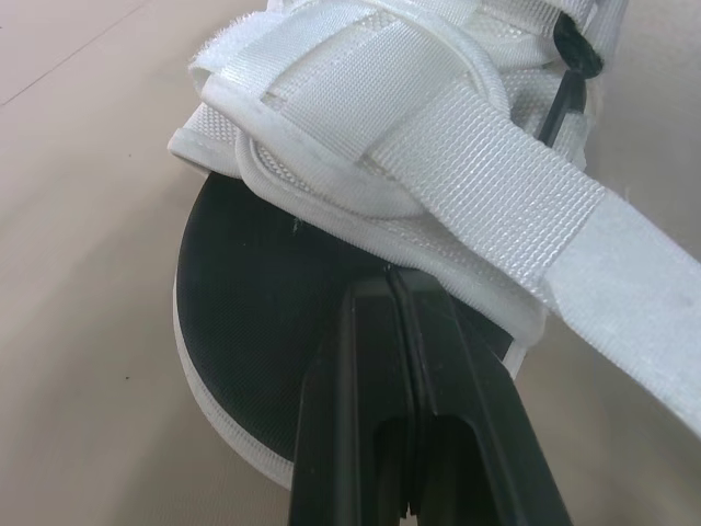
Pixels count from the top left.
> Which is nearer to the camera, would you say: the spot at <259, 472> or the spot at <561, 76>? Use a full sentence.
Looking at the spot at <259, 472> and the spot at <561, 76>, what sits nearer the lens is the spot at <259, 472>.
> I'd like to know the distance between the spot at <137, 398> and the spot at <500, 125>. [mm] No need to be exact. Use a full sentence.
The Euclidean distance from the spot at <137, 398> to the spot at <500, 125> measures 104 millimeters.
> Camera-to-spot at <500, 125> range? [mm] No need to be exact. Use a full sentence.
From the viewpoint of this photo, the spot at <500, 125> is 88 millimeters away.
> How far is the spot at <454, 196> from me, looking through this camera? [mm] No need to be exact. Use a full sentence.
In camera coordinates, the spot at <454, 196> has a depth of 86 millimeters.
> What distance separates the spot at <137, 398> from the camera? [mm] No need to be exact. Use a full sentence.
The camera sees the spot at <137, 398> at a depth of 104 millimeters.
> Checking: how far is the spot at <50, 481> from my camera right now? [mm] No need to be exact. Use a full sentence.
Measured from the camera, the spot at <50, 481> is 96 millimeters away.
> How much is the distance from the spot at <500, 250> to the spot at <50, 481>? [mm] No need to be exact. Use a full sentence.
distance from the spot at <500, 250> to the spot at <50, 481> is roughly 110 millimeters
